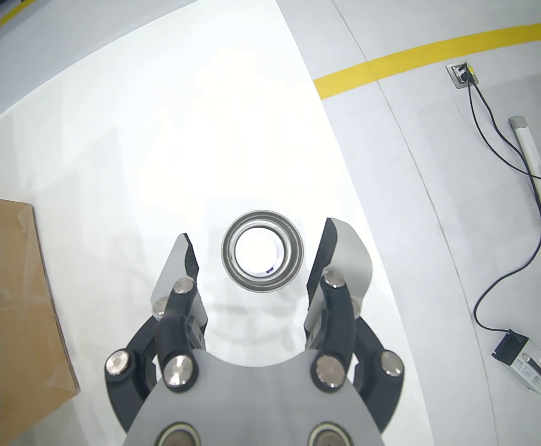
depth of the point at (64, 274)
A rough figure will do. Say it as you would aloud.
twenty-three centimetres

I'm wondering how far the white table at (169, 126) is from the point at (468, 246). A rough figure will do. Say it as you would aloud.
one hundred five centimetres

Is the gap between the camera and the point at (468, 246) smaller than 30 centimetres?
no

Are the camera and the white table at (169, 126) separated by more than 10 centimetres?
yes

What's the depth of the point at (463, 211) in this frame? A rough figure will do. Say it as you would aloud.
seventy-three centimetres

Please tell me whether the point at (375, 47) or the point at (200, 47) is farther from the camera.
the point at (375, 47)

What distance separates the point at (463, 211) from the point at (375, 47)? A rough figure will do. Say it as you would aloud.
seventy-eight centimetres

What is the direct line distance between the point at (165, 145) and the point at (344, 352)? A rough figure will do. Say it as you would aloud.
twenty-four centimetres

